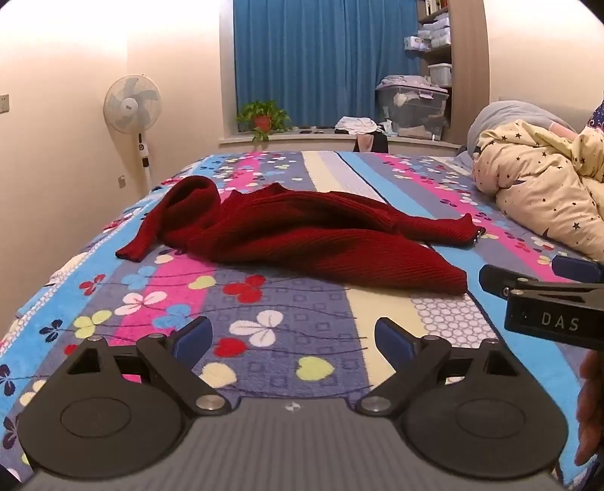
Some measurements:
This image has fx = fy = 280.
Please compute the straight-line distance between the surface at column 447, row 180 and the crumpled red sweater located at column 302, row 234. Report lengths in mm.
971 mm

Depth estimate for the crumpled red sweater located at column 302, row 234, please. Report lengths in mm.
443 mm

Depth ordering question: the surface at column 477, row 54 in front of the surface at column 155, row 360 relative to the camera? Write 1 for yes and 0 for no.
0

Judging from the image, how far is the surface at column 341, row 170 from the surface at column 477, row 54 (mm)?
1921 mm

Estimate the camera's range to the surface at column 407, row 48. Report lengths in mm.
2098 mm

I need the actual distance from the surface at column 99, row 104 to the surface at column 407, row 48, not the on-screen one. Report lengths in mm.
2765 mm

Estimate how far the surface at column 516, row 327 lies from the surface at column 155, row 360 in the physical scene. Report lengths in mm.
165 mm

